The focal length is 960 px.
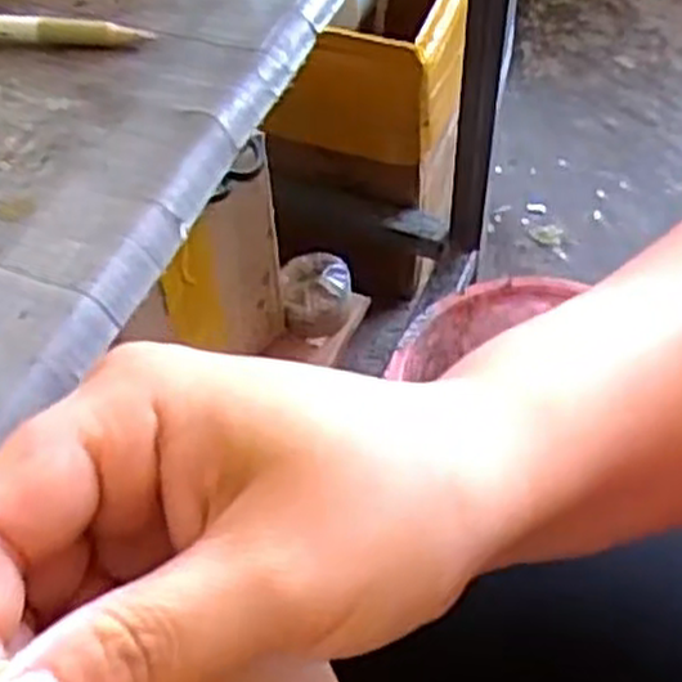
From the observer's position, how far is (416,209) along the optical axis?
1167mm

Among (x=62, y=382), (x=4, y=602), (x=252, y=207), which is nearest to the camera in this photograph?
(x=4, y=602)

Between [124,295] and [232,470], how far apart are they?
0.137 m

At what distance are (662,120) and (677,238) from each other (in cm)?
137.1

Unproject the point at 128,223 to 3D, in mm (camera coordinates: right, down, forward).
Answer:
(-69, -38, 303)

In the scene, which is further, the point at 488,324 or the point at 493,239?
the point at 493,239

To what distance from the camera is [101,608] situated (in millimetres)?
161

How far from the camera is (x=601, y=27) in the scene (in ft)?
5.974

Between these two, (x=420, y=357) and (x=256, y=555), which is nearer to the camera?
(x=256, y=555)

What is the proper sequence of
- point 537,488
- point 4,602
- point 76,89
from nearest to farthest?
point 4,602 → point 537,488 → point 76,89

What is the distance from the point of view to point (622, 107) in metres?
1.636

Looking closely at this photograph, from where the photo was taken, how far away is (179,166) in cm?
31.8

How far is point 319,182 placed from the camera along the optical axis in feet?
4.149

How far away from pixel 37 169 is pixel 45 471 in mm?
181

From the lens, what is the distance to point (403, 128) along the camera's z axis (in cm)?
111.4

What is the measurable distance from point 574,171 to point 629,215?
111mm

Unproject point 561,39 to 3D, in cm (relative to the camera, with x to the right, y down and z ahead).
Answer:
(41.2, -56.7, 179.4)

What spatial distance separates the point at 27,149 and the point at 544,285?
74.9cm

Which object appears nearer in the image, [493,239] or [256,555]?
[256,555]

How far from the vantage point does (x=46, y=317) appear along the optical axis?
11.11 inches

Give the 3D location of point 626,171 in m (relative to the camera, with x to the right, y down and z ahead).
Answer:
(0.433, -0.261, 1.489)

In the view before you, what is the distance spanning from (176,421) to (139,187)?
157mm

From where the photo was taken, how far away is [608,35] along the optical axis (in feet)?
5.946
